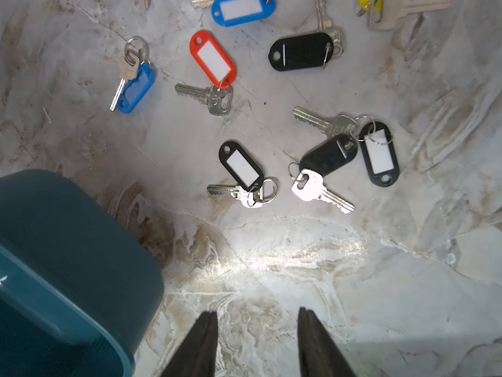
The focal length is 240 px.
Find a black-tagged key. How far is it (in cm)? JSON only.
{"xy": [300, 52], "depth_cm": 18.1}
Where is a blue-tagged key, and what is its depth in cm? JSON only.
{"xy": [139, 86], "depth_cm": 21.2}
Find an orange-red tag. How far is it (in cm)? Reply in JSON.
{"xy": [207, 52], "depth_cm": 19.6}
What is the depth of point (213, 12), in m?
0.176
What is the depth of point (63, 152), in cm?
24.6
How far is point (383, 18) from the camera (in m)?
0.171
